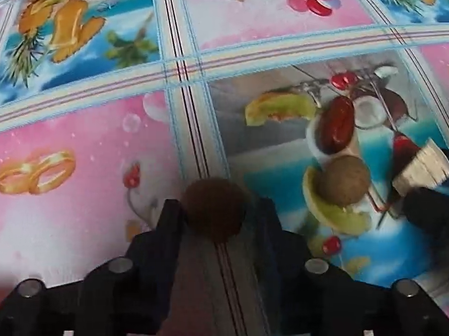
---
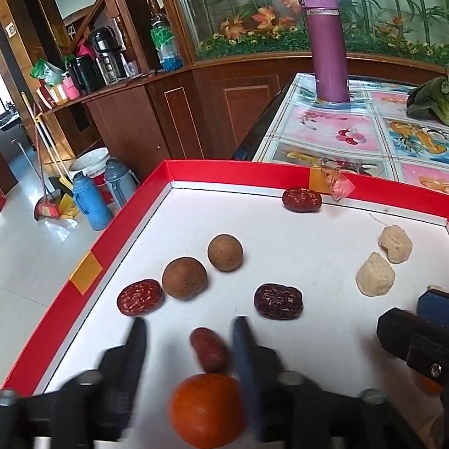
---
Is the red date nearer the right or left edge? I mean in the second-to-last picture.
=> right
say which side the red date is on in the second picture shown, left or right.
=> left
